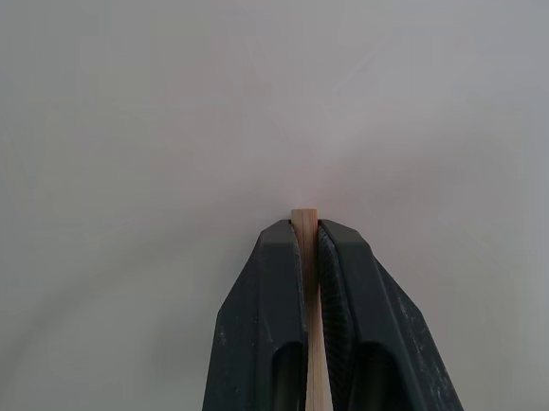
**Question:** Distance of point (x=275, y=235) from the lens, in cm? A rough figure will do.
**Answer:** 8

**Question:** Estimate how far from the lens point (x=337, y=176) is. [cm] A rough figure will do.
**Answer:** 11

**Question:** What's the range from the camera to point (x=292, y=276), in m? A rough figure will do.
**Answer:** 0.07

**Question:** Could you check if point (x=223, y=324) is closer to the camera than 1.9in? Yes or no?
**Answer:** No

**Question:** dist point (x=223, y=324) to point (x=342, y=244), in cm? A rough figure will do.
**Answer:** 3

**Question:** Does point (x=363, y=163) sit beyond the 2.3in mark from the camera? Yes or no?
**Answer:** Yes

